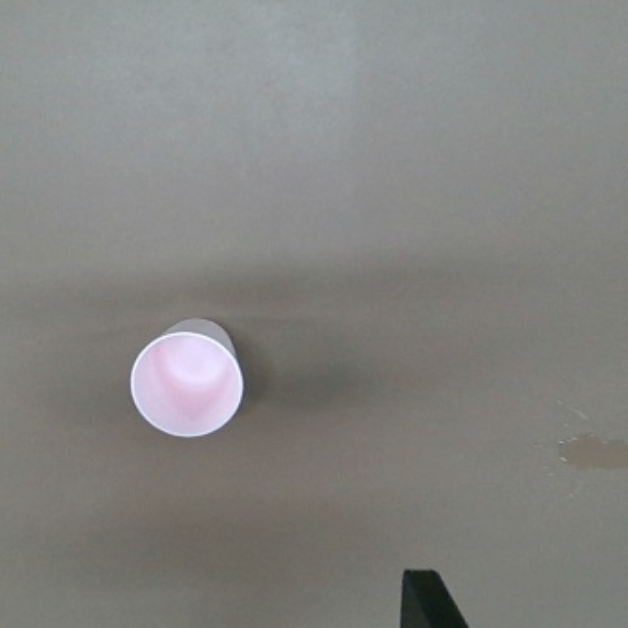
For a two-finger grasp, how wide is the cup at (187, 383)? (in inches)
~3.4 in
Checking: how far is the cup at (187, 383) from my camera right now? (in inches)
~21.1 in
